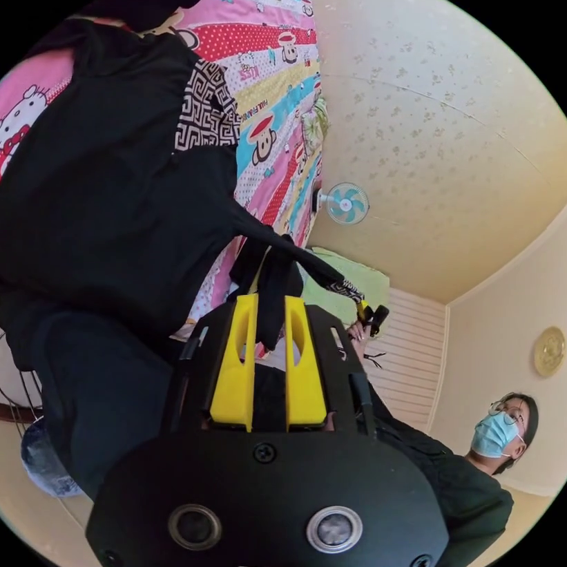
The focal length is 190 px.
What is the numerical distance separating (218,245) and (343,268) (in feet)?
6.600

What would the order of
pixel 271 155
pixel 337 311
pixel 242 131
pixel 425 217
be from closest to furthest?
pixel 242 131, pixel 271 155, pixel 425 217, pixel 337 311

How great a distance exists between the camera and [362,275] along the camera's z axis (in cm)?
226.4

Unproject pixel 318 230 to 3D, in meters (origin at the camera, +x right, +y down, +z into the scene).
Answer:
(0.388, -0.595, 2.132)

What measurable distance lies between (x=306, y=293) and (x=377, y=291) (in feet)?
2.881

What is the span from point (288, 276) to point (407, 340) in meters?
2.368

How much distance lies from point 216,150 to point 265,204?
35.6 cm

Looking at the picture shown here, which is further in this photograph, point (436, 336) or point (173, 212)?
point (436, 336)

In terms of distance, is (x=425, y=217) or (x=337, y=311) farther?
(x=337, y=311)

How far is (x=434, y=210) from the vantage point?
1.338 m

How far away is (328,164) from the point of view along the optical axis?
1414mm

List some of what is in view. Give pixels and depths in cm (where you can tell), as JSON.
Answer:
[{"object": "fan", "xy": [345, 204], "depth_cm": 140.3}, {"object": "bed", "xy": [271, 101]}, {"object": "green pillow", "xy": [369, 282], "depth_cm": 222.9}, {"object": "black shirt", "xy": [98, 191]}, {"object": "round plaque", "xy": [550, 351]}, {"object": "thin cable", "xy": [8, 385]}]

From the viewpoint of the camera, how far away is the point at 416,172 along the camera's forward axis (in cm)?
115.4

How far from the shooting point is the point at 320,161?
138.1 cm

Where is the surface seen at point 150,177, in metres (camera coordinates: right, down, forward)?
(-0.186, -0.157, 0.216)

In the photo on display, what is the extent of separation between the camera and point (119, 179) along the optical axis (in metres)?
0.168

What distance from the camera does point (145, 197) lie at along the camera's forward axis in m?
0.217

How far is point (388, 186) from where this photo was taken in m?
1.376
